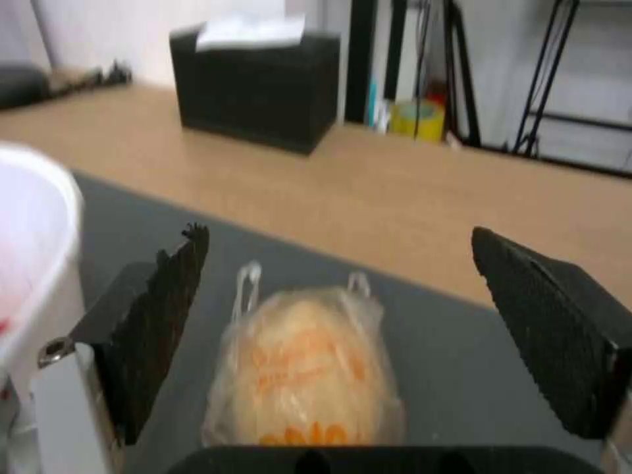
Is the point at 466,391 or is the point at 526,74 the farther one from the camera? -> point at 526,74
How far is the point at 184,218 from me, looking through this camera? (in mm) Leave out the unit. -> 305
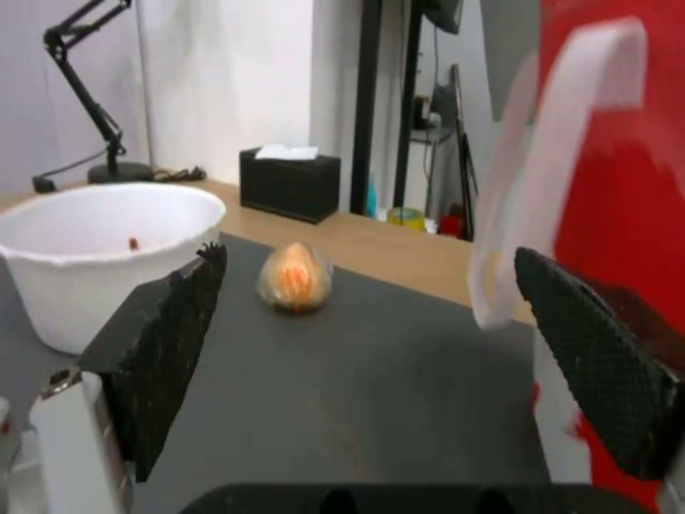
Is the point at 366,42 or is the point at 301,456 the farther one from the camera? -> point at 366,42
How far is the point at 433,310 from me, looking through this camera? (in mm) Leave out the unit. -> 479
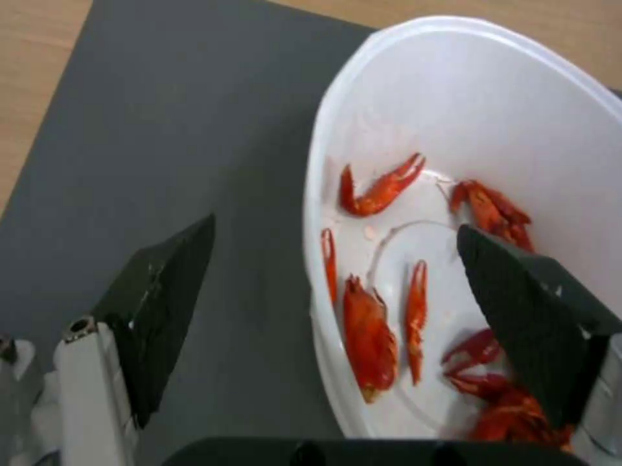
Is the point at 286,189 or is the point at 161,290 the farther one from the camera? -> point at 286,189
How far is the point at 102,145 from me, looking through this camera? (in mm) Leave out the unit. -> 226
